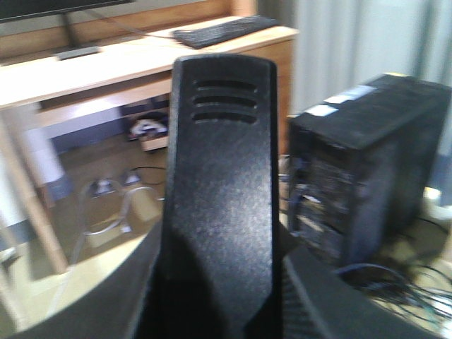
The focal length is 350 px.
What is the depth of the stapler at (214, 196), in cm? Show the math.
Actual size ≈ 3.2 cm
Edges: (165, 196), (277, 196)
Size in the image = 277 - 165 = 112 px
Depth = focal length * actual size / size in the image = 350 * 3.2 / 112 = 10.0 cm
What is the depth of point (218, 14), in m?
1.830
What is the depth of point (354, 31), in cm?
172.9
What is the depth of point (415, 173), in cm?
127.7
